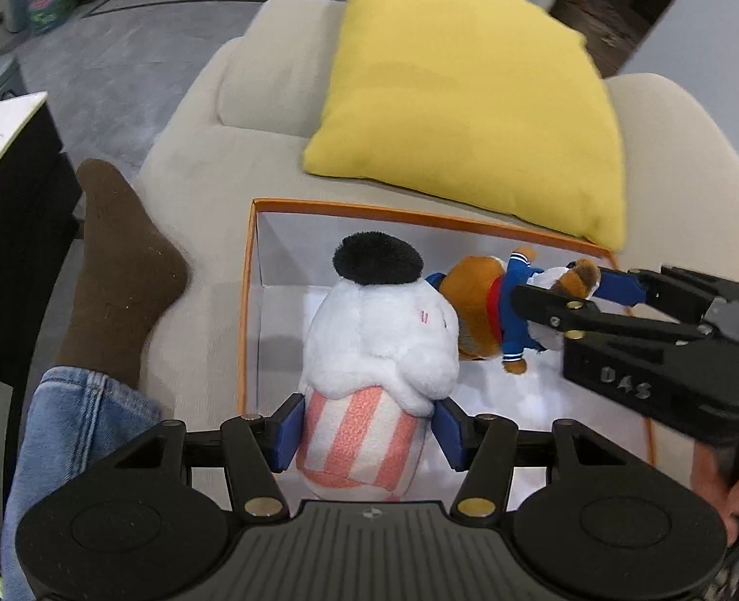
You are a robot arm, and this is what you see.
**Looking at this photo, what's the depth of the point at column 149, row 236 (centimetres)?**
29.3 centimetres.

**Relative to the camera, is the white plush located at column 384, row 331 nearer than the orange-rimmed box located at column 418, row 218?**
Yes.

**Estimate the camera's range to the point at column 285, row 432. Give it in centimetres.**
11.1 centimetres.

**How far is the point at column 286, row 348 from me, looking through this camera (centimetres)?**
31.1 centimetres.

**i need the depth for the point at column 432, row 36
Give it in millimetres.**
355 millimetres.

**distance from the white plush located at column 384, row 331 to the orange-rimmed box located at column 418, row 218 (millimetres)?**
141 millimetres.

